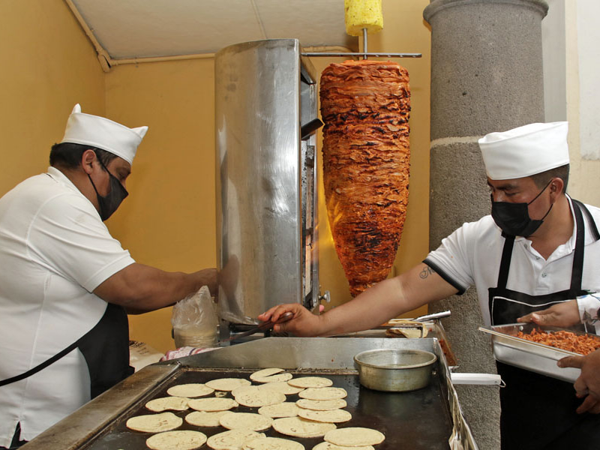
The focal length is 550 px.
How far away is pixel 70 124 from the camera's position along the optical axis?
2320mm

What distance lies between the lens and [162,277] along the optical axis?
2.26 metres

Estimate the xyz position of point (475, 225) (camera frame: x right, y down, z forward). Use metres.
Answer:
(0.73, 0.00, 2.27)

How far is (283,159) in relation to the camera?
2278 mm

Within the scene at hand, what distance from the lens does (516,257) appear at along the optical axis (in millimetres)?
2085

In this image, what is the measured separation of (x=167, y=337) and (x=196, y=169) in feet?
4.47

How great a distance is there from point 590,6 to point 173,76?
3.04 meters

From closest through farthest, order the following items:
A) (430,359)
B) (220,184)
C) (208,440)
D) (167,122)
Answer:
(208,440)
(430,359)
(220,184)
(167,122)

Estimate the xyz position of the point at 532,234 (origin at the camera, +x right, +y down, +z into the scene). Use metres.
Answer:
(0.86, 0.03, 2.02)

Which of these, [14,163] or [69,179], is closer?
[69,179]

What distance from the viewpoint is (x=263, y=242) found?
230 centimetres

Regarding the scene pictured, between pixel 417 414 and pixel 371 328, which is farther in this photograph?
pixel 371 328

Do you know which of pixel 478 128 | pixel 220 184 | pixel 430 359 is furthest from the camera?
pixel 478 128

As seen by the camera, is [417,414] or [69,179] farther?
[69,179]

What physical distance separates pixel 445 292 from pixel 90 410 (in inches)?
57.4

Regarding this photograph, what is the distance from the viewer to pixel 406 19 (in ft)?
12.6

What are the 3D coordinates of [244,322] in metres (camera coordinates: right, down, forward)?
(-0.24, 0.41, 2.34)

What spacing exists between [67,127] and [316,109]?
1.25m

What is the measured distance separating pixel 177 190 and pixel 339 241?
2.10m

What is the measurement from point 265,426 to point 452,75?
2.21 metres

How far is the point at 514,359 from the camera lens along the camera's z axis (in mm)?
1762

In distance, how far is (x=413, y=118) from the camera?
3.90m

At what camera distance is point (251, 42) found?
7.64 feet
